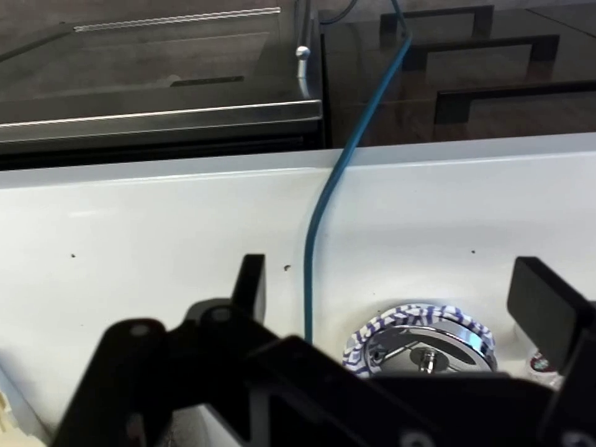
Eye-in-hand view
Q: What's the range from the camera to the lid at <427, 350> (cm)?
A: about 42.8 centimeters
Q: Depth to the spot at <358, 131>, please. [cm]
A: about 38.6 centimeters
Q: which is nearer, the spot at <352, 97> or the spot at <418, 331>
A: the spot at <418, 331>
